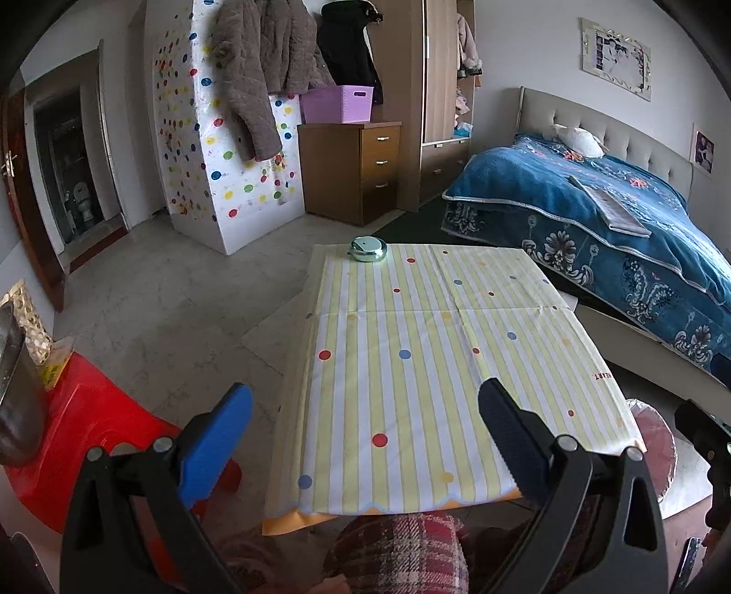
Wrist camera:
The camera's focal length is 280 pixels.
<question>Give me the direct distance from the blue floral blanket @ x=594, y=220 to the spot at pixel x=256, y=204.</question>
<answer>148.3 centimetres</answer>
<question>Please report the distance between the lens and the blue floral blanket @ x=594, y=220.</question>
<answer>46.6 centimetres</answer>
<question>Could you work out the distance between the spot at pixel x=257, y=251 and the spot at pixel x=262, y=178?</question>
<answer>40.0 centimetres</answer>
